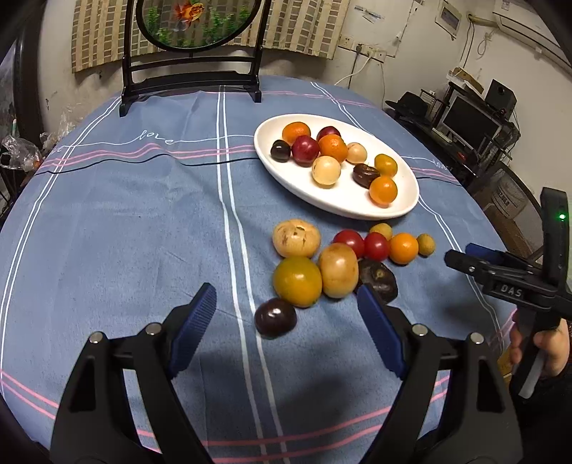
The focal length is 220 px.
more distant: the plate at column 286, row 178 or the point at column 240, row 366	The plate at column 286, row 178.
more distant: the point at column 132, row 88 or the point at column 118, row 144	The point at column 132, row 88.
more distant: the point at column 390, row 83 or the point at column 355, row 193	The point at column 390, row 83.
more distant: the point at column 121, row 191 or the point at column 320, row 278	The point at column 121, row 191.
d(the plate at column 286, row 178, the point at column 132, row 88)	50 cm.
